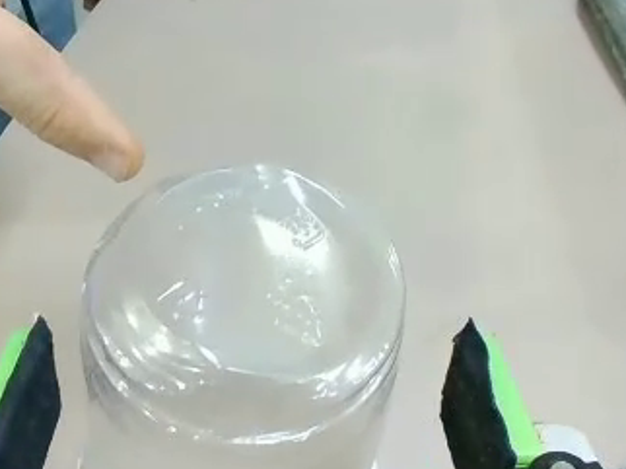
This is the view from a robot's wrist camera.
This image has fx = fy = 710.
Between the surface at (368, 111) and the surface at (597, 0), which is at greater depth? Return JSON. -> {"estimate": "surface at (597, 0)"}
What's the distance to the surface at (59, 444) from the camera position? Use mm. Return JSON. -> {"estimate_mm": 218}
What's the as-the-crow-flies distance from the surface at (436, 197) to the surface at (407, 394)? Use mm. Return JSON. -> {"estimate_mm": 105}
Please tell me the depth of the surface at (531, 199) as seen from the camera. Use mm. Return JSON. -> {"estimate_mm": 327}
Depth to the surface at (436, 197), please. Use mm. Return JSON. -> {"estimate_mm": 321}
